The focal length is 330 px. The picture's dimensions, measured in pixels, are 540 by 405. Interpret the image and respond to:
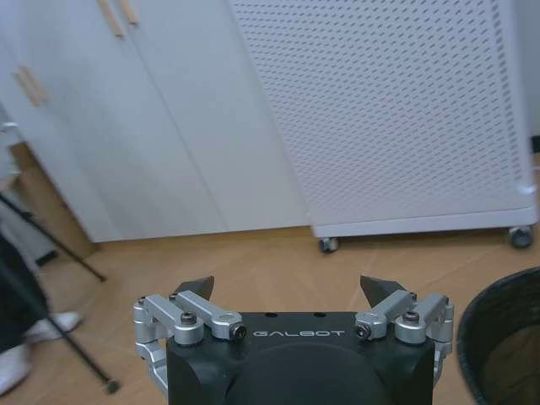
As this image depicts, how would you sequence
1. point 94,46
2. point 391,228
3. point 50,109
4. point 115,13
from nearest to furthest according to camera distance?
point 391,228 → point 115,13 → point 94,46 → point 50,109

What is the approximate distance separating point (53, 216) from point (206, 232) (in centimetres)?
119.6

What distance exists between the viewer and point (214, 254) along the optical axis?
4.504 ft

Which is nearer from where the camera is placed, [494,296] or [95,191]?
[494,296]

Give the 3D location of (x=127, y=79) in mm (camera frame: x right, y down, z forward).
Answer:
(-517, -454, 1189)

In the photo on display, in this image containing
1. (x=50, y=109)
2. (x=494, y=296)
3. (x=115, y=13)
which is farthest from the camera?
(x=50, y=109)

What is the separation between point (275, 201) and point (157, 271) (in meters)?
0.683

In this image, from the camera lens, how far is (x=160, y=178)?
1.383 m

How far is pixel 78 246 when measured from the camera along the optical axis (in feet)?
6.749

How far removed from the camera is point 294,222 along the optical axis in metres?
1.126

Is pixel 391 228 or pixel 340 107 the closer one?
pixel 340 107

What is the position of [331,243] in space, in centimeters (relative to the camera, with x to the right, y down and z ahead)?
(18.3, 11.5, 102.4)

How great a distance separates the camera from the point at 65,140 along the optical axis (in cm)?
164.0

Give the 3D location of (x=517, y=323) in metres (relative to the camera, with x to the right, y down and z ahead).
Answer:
(0.271, 0.130, 0.364)

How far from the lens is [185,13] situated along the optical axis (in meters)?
0.938

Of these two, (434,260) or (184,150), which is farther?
(184,150)

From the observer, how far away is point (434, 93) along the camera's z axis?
0.685 m

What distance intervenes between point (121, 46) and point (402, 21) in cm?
92.0

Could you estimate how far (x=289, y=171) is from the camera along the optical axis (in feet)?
3.373

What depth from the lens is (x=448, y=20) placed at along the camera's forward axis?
0.615 meters

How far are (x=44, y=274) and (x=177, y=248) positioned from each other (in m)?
1.182

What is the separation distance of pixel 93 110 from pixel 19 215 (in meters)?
0.509

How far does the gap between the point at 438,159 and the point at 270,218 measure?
594mm
